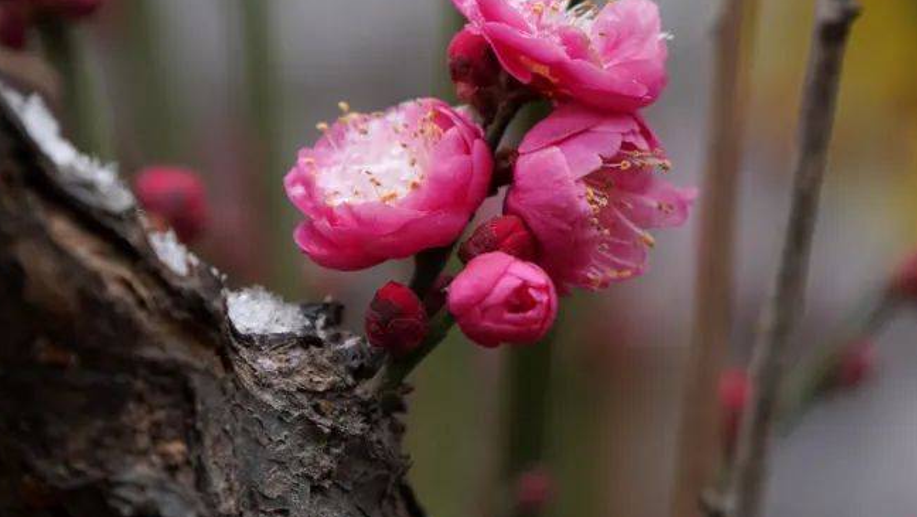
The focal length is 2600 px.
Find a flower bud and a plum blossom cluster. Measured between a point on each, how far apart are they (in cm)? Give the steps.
Flower bud: pixel (501, 300), depth ≈ 24.9 cm
Plum blossom cluster: pixel (467, 162), depth ≈ 25.5 cm
Offset across the image ≈ 1.3 cm
Depth offset = 25.5 − 24.9 = 0.6 cm
Distance = √(offset across the image² + depth offset²) = √(1.3² + 0.6²) = 1.4 cm
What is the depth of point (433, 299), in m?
0.27
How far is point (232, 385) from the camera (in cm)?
25.7
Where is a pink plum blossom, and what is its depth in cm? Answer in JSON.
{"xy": [565, 33], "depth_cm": 25.4}
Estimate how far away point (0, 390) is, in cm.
24.2
